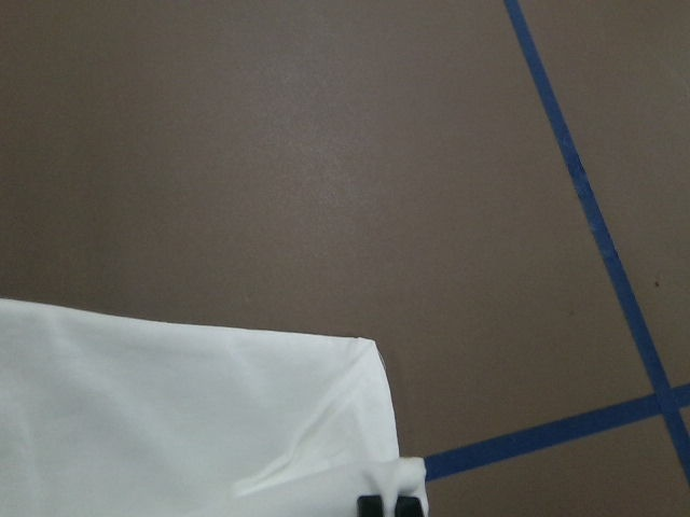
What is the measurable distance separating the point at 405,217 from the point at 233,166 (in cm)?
9.1

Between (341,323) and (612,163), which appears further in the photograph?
(612,163)

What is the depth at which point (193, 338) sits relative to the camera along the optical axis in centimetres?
21.9

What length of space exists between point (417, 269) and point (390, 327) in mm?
33

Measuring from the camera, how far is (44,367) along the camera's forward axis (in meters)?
0.206

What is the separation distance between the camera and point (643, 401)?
0.801ft

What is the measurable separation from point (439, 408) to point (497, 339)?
45 mm

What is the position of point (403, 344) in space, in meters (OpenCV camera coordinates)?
(0.027, 0.041, 0.234)

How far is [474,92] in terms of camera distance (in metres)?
0.289

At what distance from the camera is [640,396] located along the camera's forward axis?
24.4 cm

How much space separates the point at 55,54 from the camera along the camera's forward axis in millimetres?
254

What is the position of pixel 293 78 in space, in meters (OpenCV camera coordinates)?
(-0.029, -0.098, 0.272)

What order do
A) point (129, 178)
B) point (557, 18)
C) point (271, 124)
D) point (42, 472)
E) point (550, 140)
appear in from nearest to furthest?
point (42, 472) → point (129, 178) → point (271, 124) → point (550, 140) → point (557, 18)

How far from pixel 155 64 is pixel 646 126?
28.6 cm

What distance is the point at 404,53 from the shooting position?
29.0cm

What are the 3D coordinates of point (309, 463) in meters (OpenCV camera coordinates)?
(-0.015, 0.086, 0.207)

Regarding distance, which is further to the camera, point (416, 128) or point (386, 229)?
point (416, 128)

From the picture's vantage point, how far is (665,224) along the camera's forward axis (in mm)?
281

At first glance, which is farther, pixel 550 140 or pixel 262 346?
pixel 550 140

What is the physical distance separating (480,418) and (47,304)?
0.649 feet

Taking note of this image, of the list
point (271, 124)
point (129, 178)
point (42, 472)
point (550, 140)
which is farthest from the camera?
point (550, 140)

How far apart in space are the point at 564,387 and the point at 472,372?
0.152ft

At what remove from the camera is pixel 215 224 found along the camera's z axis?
0.782ft
